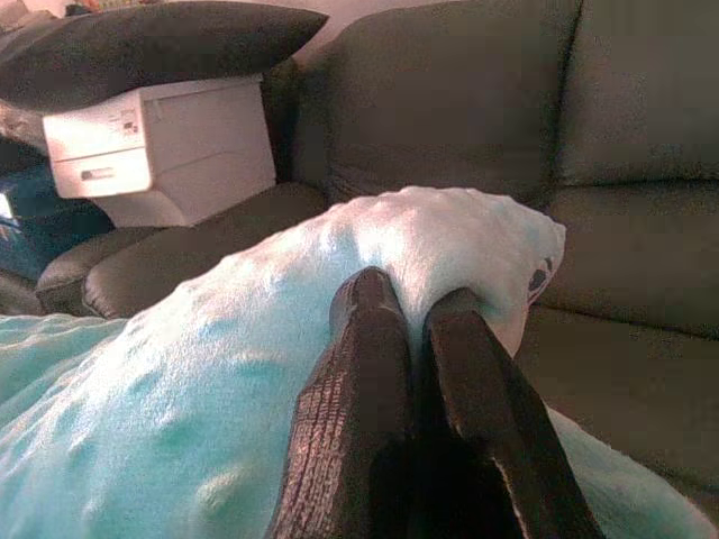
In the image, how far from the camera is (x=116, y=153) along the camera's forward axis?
0.945 metres

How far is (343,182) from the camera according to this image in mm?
1087

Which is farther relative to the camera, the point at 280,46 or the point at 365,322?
the point at 280,46

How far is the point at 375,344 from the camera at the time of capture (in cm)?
6.9

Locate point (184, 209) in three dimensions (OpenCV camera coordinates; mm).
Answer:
(-392, -128, 1002)

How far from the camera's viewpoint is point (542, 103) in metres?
0.861

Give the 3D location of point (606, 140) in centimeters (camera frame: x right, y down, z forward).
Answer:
(43.5, -22.7, 81.7)

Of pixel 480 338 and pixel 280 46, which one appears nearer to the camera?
pixel 480 338

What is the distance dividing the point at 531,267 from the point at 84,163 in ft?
3.686

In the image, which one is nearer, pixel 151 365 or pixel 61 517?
pixel 61 517

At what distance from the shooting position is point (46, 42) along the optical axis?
813 millimetres

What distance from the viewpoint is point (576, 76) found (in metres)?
0.827

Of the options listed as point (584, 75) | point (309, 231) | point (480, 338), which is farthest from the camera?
point (584, 75)

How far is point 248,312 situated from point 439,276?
1.88 inches

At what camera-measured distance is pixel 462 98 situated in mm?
888

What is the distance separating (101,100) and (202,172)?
0.236m

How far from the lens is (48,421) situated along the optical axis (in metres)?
0.106

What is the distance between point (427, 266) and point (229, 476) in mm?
53

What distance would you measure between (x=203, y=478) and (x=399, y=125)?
94.2cm

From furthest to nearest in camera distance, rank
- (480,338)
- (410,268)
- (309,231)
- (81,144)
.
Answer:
(81,144) → (309,231) → (410,268) → (480,338)

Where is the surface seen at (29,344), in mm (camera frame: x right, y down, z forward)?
(-126, 29, 171)

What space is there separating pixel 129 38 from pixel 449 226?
0.964m

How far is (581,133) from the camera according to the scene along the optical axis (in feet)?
2.759
